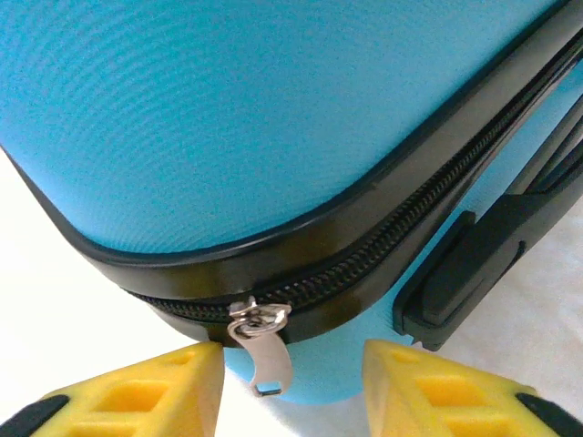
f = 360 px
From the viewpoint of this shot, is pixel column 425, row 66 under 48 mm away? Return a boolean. False
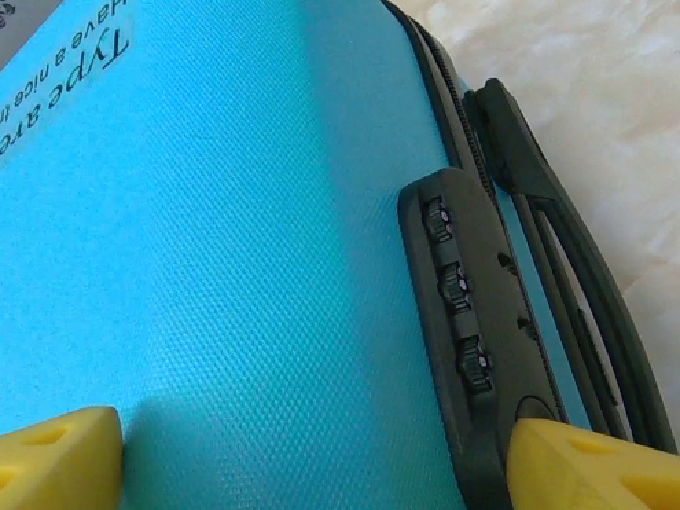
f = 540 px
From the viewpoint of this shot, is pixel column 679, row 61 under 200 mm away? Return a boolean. False
